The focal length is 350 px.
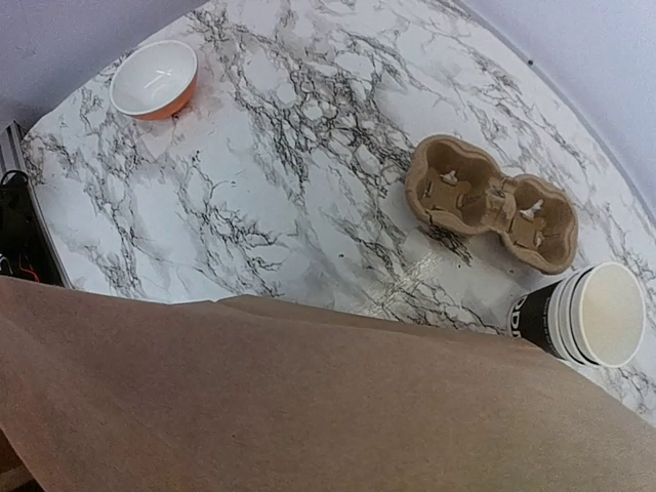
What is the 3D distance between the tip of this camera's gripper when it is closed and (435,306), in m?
0.290

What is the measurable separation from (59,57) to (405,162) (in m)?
0.528

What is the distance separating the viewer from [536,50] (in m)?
0.439

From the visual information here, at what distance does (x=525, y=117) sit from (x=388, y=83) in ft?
0.659

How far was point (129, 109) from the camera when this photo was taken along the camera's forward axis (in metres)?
0.369

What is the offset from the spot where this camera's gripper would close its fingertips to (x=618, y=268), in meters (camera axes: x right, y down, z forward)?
(0.250, -0.031, 0.129)

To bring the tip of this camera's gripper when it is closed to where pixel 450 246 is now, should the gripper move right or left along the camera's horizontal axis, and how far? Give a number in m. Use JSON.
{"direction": "right", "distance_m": 0.143}

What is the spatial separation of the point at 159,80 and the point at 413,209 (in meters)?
0.356

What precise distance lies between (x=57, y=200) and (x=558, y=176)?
0.671 metres

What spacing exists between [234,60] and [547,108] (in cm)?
45.7

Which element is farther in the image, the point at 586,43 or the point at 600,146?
the point at 600,146

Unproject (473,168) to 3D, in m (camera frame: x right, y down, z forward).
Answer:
(0.171, -0.083, 0.363)

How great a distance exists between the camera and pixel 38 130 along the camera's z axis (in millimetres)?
407

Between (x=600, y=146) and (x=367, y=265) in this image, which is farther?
(x=600, y=146)

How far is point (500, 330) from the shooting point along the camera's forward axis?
0.350 metres

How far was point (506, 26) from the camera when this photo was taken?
0.451m

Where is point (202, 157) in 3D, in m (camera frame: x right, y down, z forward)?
(-0.138, -0.101, 0.393)

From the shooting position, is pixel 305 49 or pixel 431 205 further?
pixel 305 49

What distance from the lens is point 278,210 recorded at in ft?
1.243

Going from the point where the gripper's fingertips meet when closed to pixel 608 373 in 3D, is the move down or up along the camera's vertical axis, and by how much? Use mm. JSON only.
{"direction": "down", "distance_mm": 121}

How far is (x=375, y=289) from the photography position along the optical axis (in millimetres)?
361

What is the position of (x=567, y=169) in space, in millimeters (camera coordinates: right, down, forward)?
(343, -102, 400)

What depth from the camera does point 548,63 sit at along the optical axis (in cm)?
43.4

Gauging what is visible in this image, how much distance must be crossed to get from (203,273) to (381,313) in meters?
0.192

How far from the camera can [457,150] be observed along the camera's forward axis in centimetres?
35.4
